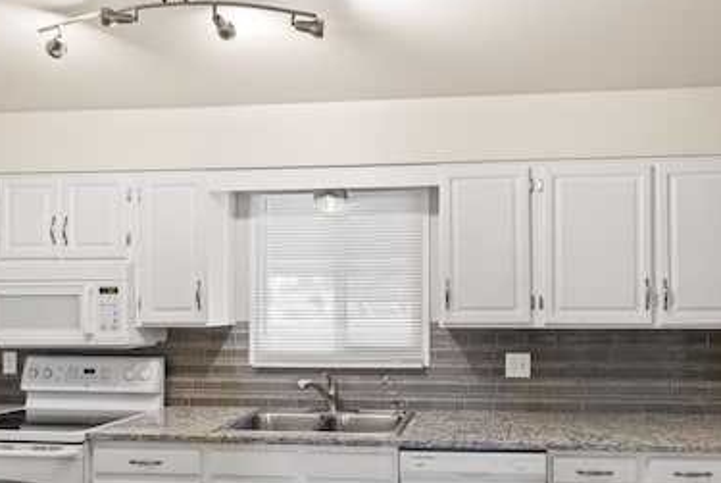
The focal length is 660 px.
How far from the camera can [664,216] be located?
9.20ft

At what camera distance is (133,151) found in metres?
3.47

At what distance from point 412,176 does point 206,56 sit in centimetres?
102

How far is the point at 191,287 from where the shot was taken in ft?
10.8

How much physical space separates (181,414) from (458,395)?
1.37 meters

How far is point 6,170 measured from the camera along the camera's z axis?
11.8 ft

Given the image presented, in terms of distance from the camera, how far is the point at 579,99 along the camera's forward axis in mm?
3016

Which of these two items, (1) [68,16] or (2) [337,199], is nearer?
(1) [68,16]

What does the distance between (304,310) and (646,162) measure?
1.83m

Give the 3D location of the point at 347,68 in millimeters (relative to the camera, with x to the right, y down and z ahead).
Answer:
(-43, -703, 2815)

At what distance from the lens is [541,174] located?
2.96 meters

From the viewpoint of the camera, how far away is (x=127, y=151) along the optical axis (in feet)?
11.4

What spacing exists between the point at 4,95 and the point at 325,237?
5.25 feet

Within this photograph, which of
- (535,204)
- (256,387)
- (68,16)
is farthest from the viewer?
(256,387)

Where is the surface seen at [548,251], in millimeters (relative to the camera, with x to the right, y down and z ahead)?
(849, 43, 2906)

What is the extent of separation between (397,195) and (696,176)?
4.70 feet

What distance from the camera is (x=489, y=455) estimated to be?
256 centimetres

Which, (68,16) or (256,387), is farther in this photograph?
(256,387)

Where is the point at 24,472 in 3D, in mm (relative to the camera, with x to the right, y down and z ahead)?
(-1422, 992, 2942)

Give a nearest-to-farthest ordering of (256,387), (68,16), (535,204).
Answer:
(68,16) < (535,204) < (256,387)

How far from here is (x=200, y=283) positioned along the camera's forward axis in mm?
3294

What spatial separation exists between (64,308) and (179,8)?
1.71m

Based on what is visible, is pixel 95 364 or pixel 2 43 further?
pixel 95 364
